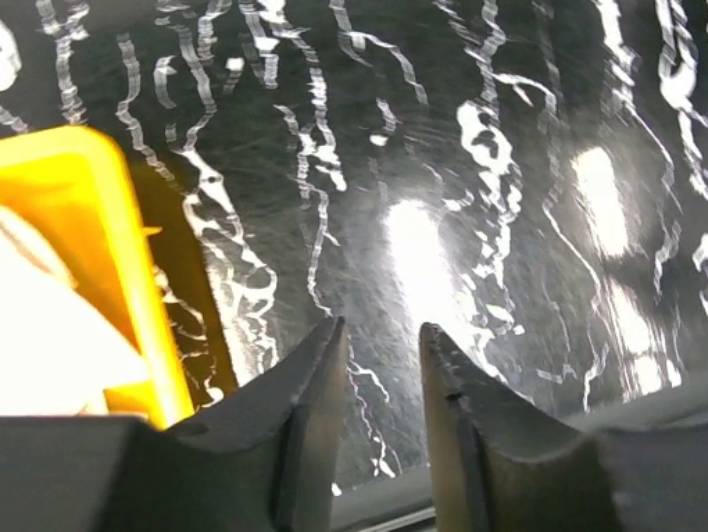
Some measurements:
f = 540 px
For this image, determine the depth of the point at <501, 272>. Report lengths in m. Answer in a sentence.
The range from the camera to the point at <501, 272> is 0.32 m.
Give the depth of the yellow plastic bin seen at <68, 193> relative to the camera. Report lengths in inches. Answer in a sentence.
The depth of the yellow plastic bin seen at <68, 193> is 12 in.
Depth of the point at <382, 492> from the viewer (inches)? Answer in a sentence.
From where the picture was taken, the point at <382, 492> is about 13 in away.
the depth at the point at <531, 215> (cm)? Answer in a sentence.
The camera is separated from the point at <531, 215> by 32 cm.
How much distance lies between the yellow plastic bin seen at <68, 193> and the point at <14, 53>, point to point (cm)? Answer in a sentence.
Measured point to point, the yellow plastic bin seen at <68, 193> and the point at <14, 53> are 8 cm apart.
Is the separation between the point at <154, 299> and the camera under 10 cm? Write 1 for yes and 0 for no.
0
